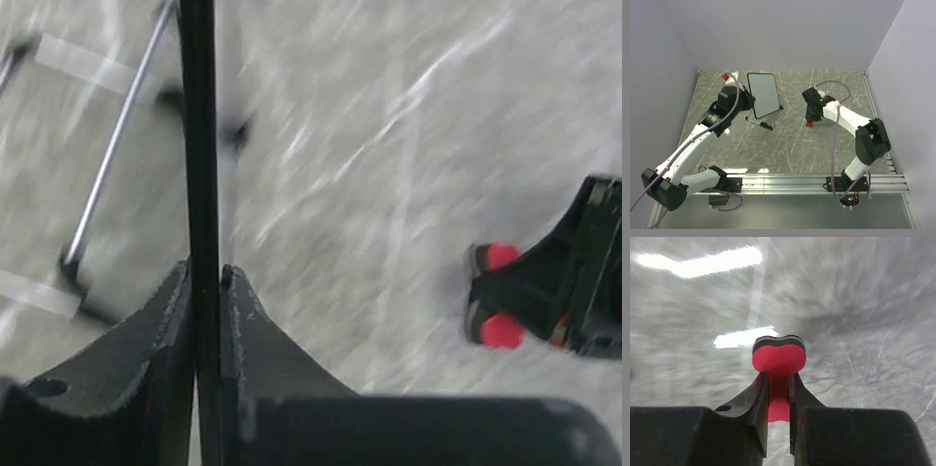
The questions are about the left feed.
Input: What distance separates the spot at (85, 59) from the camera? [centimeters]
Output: 39.7 cm
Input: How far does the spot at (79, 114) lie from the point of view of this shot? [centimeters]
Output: 38.8 cm
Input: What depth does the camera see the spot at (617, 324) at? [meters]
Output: 0.347 m
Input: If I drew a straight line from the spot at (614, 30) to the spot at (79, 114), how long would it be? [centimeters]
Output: 59.6 cm
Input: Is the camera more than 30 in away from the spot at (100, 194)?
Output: no
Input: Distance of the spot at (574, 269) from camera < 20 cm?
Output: no
